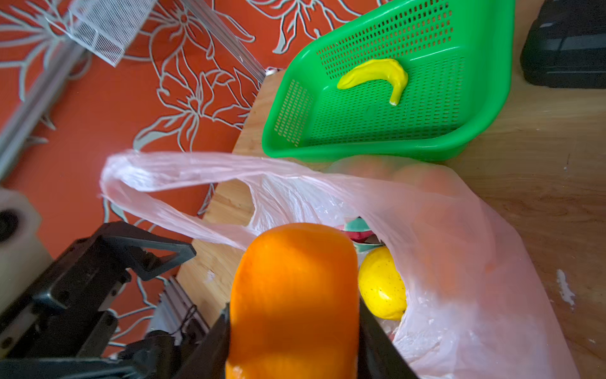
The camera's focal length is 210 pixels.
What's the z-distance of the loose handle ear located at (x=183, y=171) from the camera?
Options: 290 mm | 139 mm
139 mm
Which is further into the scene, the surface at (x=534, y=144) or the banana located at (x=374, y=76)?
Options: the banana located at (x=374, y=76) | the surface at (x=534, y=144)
the banana located at (x=374, y=76)
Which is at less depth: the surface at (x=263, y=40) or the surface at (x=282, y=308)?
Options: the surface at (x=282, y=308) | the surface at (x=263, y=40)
the surface at (x=282, y=308)
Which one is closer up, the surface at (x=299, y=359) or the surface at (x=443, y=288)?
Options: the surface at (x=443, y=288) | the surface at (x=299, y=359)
the surface at (x=299, y=359)
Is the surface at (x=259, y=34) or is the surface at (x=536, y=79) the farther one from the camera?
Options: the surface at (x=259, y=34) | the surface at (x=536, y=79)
the surface at (x=259, y=34)
